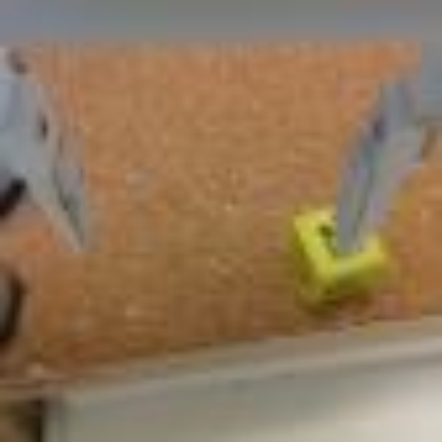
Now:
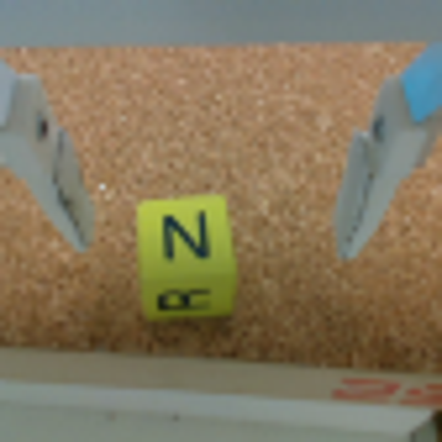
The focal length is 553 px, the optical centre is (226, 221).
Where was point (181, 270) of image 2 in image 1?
[348, 266]
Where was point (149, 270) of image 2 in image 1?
[325, 270]
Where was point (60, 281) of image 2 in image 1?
[229, 289]
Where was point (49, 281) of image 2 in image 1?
[220, 291]
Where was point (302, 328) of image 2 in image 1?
[422, 289]
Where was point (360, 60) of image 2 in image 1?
[390, 60]
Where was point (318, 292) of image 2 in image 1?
[423, 259]
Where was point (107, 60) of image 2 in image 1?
[185, 92]
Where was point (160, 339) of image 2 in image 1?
[323, 318]
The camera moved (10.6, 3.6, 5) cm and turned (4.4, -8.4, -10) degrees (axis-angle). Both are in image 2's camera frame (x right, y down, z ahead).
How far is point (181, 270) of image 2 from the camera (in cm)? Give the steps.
Same point in image 1: (348, 266)
Lens distortion: small
Without the rotation = (348, 266) rotated by (-4.4, 8.4, 10) degrees = (424, 341)
Disparity in x = 424 - 181 = 243 px
Pixels from centre = 424 - 226 = 198 px
Depth = (focal length · move right - pixels from centre · move ahead) / disparity = (553 · 10.6 - 198 · 5) / 243 = (5861.8 - 990) / 243 = 4871.8 / 243 = 20.0 cm
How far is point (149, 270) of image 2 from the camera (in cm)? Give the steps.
Same point in image 1: (325, 270)
Lens distortion: small
Without the rotation = (325, 270) rotated by (-4.4, 8.4, 10) degrees = (398, 340)
Disparity in x = 398 - 149 = 249 px
Pixels from centre = 398 - 226 = 172 px
Depth = (focal length · move right - pixels from centre · move ahead) / disparity = (553 · 10.6 - 172 · 5) / 249 = (5861.8 - 860) / 249 = 5001.8 / 249 = 20.1 cm
